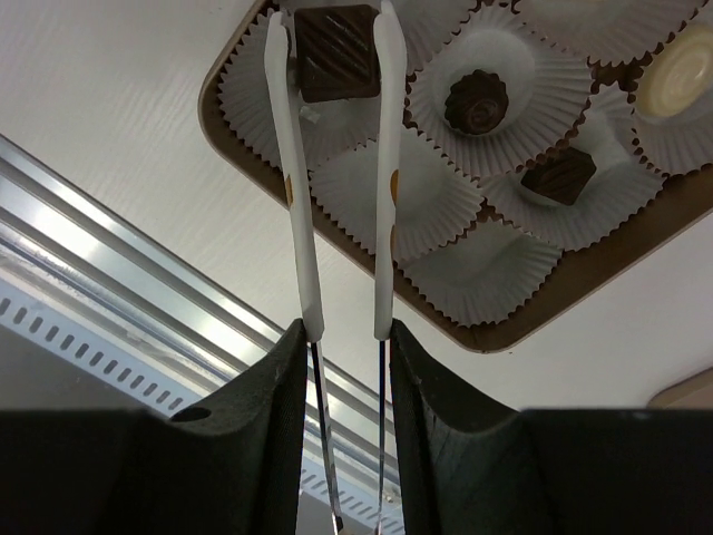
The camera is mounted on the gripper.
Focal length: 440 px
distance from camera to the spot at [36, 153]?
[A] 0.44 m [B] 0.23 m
[B] 0.23 m

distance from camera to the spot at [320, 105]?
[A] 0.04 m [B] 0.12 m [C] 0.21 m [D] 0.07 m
[C] 0.21 m

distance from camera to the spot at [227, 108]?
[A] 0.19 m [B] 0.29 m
[A] 0.19 m

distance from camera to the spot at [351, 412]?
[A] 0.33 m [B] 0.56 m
[A] 0.33 m

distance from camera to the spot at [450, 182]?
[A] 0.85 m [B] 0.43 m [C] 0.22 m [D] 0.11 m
[C] 0.22 m

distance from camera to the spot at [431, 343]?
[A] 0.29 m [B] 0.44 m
[A] 0.29 m

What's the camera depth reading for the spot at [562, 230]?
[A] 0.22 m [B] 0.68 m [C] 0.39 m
[A] 0.22 m

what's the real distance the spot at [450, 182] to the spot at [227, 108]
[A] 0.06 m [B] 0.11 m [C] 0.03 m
[B] 0.11 m

